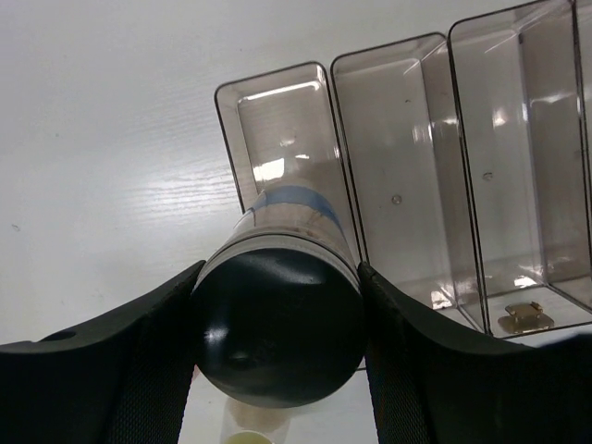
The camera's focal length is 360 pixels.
Query: Check if the spot at pixel (288, 203) is closer to camera than the spot at pixel (291, 39). Write 1 for yes and 0 for no.
Result: 1
Query: Measure the straight-line distance from the spot at pixel (166, 247) to the spot at pixel (157, 55).
Result: 16.6 cm
Query: how far away is the spot at pixel (503, 154) from the spot at pixel (420, 55)
Result: 10.8 cm
Query: Depth estimate for the spot at pixel (503, 154), please.
Result: 30.4 cm
